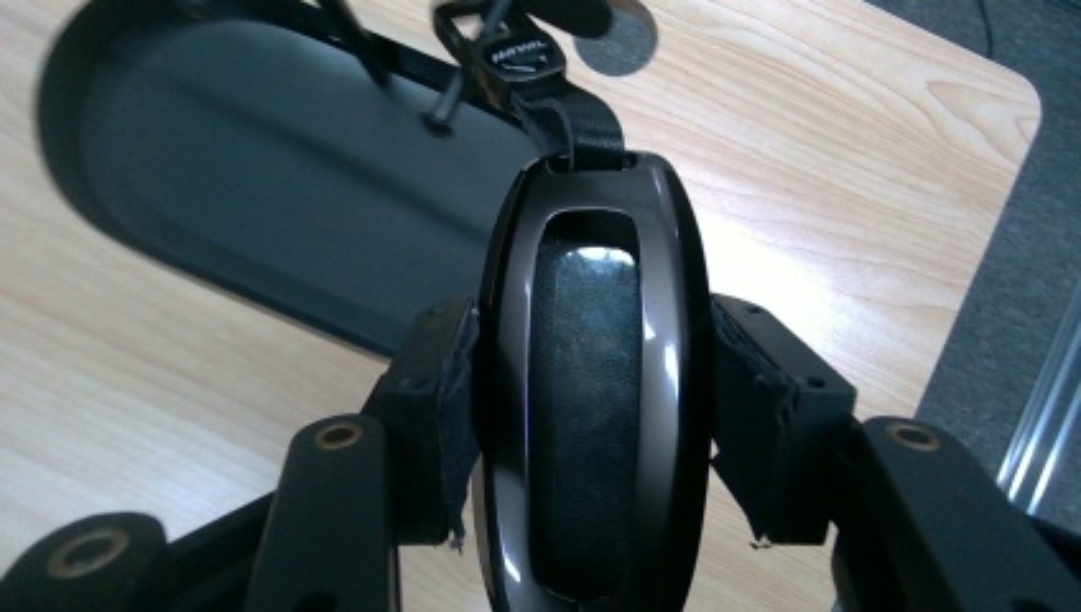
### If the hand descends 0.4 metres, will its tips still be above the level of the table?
Nope.

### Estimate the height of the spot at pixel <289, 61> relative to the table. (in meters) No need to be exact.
About 0.00 metres.

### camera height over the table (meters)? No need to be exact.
About 0.31 metres.

